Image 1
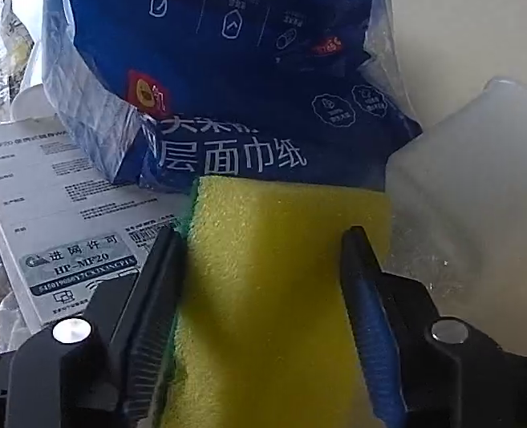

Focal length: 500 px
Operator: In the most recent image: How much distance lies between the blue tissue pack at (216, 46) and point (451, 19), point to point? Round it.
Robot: 19 centimeters.
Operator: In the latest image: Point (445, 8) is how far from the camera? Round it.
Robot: 28 centimeters.
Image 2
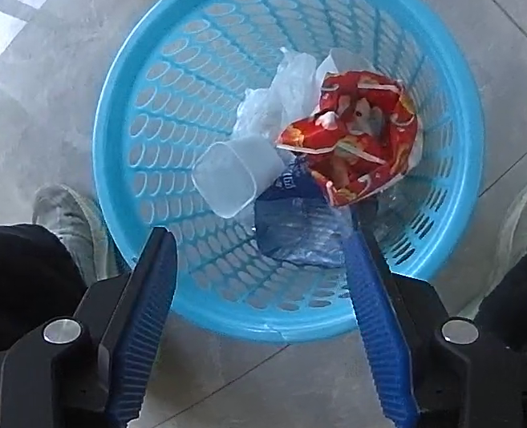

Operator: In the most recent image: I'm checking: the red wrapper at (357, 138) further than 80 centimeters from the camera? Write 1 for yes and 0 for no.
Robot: 0
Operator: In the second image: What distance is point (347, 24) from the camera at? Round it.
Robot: 37 centimeters.
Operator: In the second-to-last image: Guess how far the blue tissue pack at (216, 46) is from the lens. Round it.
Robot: 15 centimeters.
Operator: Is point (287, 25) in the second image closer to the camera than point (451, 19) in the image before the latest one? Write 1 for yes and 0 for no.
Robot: 0
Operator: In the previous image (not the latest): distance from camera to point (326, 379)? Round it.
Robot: 12 centimeters.
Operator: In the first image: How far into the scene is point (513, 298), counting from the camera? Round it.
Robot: 17 centimeters.
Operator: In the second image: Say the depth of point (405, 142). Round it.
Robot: 37 centimeters.
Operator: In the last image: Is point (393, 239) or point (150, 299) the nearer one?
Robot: Point (150, 299).
